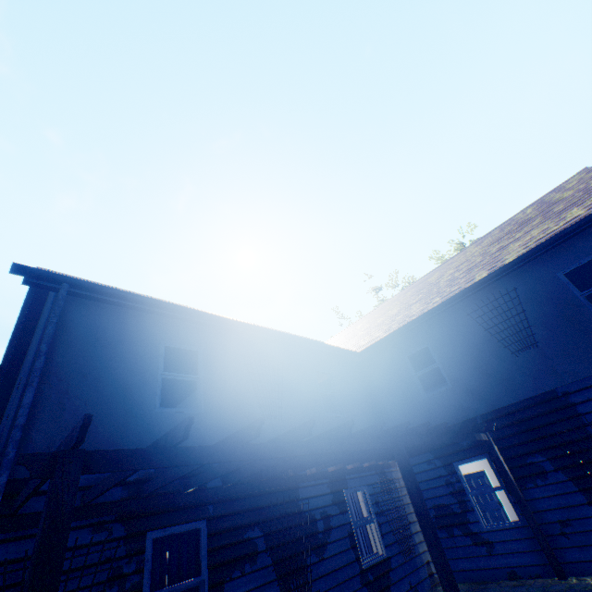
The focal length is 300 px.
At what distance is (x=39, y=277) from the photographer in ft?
18.0

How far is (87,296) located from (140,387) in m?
2.19

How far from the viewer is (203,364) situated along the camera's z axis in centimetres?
718

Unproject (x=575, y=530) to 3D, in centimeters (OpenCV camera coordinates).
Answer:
(628, 527, 665)

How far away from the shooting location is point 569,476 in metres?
6.95

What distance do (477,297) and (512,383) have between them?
2701mm

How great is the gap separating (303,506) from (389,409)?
497 centimetres

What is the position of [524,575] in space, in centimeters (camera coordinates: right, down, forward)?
(544, 665, 703)

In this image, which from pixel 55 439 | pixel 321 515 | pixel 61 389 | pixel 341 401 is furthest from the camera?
pixel 341 401

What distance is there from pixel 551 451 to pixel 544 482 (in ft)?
2.47

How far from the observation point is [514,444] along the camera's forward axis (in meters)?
7.82

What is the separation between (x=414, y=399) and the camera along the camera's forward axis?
32.9 ft

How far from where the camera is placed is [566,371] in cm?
748

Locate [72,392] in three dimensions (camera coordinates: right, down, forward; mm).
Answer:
(-3880, 1679, 5141)

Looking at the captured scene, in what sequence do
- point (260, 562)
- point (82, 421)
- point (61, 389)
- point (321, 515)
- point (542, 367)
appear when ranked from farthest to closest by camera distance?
point (542, 367)
point (321, 515)
point (260, 562)
point (61, 389)
point (82, 421)

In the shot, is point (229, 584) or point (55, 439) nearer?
point (55, 439)

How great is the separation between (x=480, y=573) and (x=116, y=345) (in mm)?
10542

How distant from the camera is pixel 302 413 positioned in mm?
8453

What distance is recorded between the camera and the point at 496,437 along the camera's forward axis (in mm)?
8141

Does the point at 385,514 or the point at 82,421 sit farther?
the point at 385,514

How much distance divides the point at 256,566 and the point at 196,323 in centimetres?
519

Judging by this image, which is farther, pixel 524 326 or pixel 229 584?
pixel 524 326

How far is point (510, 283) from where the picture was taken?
29.2 feet
